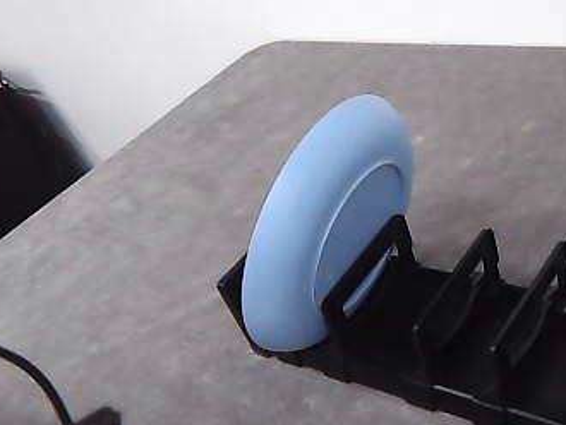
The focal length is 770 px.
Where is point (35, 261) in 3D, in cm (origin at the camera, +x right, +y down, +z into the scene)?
(-27.1, 5.5, 89.5)

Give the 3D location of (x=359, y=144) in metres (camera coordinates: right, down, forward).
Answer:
(0.049, -0.044, 0.496)

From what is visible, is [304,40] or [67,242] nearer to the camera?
[67,242]

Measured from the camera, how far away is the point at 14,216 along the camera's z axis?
1.89m

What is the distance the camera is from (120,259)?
0.83 meters

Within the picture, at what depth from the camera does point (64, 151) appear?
192.4 centimetres

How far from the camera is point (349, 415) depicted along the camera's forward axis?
0.55 metres

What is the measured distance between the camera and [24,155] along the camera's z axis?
187.3 cm

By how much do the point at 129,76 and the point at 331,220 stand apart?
1084 mm

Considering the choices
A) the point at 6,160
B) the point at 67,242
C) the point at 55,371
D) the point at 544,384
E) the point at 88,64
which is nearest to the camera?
the point at 544,384

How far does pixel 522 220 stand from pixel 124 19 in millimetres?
940

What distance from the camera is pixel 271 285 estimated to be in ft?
1.61

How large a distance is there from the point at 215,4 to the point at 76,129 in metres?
0.72

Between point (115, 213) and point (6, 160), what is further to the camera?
point (6, 160)

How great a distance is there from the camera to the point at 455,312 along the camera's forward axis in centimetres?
54.2

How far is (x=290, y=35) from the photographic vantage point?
1129 mm

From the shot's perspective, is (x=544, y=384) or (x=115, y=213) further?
(x=115, y=213)

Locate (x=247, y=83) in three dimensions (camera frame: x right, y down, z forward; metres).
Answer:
(-0.047, -0.176, 1.076)

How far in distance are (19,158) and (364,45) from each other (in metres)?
1.10

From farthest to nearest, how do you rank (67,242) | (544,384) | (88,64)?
(88,64)
(67,242)
(544,384)

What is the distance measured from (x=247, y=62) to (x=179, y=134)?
17.8 cm

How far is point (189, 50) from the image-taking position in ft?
4.33

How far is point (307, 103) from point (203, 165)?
14.9 cm
